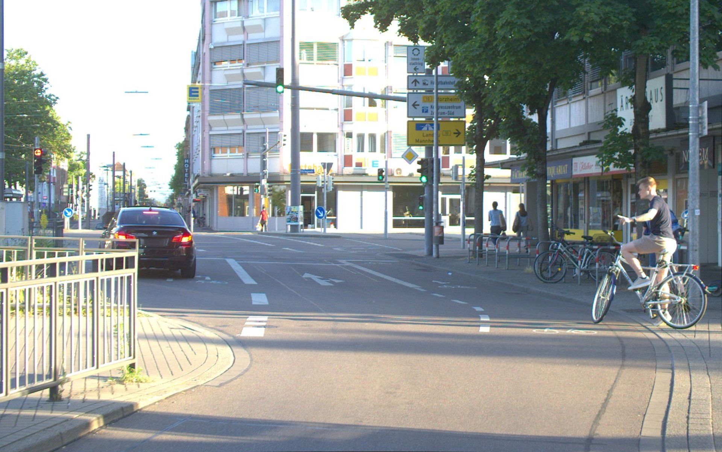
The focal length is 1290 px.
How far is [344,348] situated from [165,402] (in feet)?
14.5

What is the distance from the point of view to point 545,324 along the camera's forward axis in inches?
663

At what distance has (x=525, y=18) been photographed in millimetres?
21235

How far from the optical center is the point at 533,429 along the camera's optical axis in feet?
28.8

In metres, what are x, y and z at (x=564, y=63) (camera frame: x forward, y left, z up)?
(25.86, -4.13, 3.14)

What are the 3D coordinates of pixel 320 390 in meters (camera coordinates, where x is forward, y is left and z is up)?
(10.25, 0.30, -1.33)

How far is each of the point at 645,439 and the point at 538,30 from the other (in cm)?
1360

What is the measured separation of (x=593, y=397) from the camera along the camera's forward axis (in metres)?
10.3

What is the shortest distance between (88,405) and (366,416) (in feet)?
6.34

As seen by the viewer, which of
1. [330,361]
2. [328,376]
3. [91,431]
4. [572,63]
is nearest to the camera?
[91,431]

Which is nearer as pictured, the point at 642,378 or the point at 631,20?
the point at 642,378

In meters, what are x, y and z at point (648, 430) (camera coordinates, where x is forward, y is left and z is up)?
(8.79, -1.98, -1.41)

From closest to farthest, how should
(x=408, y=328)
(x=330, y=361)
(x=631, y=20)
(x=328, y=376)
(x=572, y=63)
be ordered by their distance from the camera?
1. (x=328, y=376)
2. (x=330, y=361)
3. (x=408, y=328)
4. (x=631, y=20)
5. (x=572, y=63)

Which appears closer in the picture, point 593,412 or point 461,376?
point 593,412

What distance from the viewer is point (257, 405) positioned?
944cm

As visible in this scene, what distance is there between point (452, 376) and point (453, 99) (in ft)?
104

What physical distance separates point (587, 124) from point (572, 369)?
31011 millimetres

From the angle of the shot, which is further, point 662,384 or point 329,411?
point 662,384

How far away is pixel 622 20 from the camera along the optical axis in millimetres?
21007

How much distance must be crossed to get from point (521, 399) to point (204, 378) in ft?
8.64

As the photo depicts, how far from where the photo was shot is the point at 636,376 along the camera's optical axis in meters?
11.4

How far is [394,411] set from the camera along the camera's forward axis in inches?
364

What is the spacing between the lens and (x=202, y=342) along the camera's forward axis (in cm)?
1338
